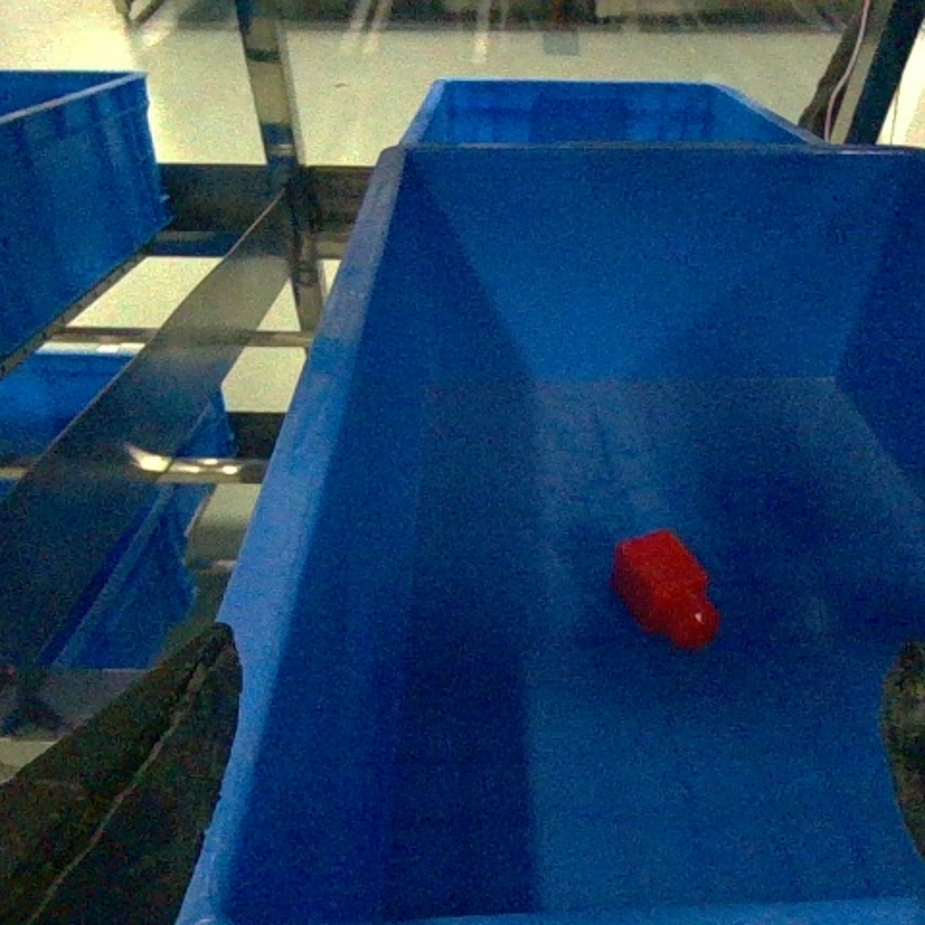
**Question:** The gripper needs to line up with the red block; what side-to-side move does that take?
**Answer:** 6.8 cm right, approximately.

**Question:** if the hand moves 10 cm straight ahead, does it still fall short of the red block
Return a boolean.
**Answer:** True

